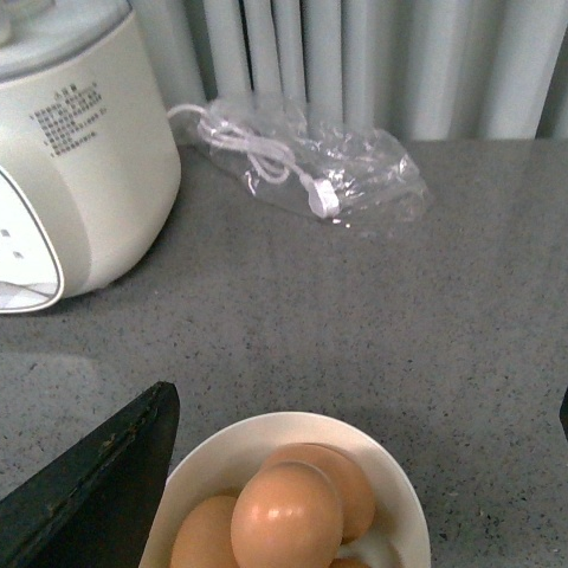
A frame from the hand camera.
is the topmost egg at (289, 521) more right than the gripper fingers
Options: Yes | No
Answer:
No
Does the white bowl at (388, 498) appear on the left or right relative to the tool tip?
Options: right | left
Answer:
right
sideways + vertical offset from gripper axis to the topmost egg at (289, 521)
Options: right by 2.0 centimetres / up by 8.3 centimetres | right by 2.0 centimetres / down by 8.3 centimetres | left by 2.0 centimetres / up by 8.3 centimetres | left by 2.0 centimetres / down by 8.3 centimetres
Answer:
left by 2.0 centimetres / down by 8.3 centimetres
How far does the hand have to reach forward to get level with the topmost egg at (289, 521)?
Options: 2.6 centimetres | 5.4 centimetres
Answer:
2.6 centimetres
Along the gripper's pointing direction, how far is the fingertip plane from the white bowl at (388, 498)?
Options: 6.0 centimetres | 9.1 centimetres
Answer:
6.0 centimetres
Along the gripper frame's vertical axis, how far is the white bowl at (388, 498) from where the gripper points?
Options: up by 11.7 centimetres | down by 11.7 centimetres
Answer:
down by 11.7 centimetres
